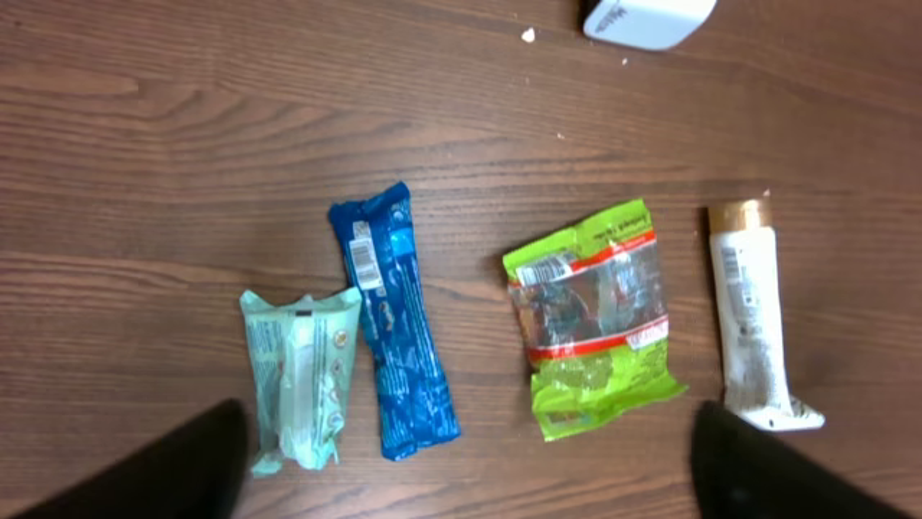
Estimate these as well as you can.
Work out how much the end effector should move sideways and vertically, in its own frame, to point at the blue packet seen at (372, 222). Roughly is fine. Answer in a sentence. It's 63mm left and 49mm down.
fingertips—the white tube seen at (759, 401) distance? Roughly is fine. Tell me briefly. Roughly 403mm.
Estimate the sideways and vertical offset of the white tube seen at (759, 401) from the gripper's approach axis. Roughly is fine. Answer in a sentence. You'd move 254mm right and 210mm down.
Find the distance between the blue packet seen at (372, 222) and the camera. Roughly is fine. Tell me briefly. About 329mm.
